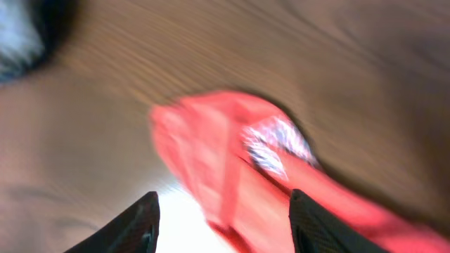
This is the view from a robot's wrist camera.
Estimate how far the red fabric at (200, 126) sits to the left or right of the gripper tips. Answer in centimeters. Left: 3.3 centimeters.
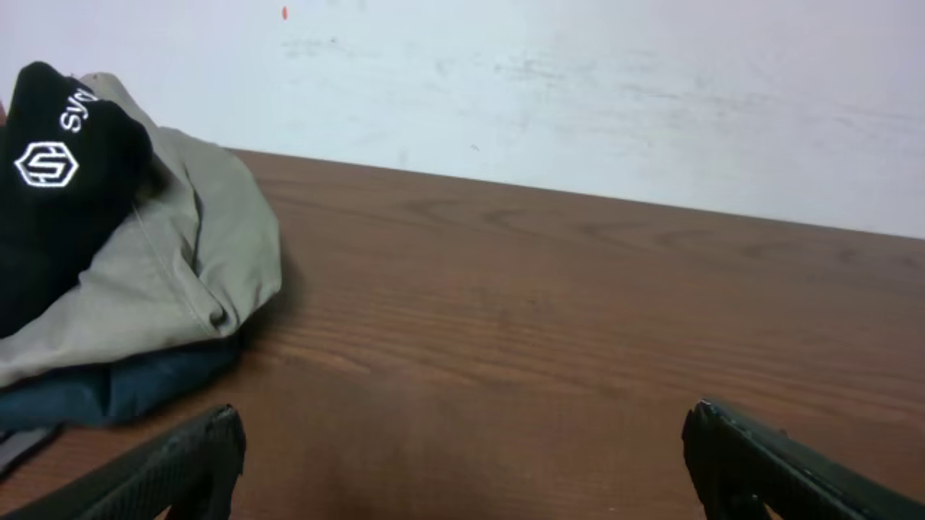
Estimate how far the cloth at (75, 146) sits to the left or right of the gripper tips. Answer in centimeters. Left: 18.8 centimeters.
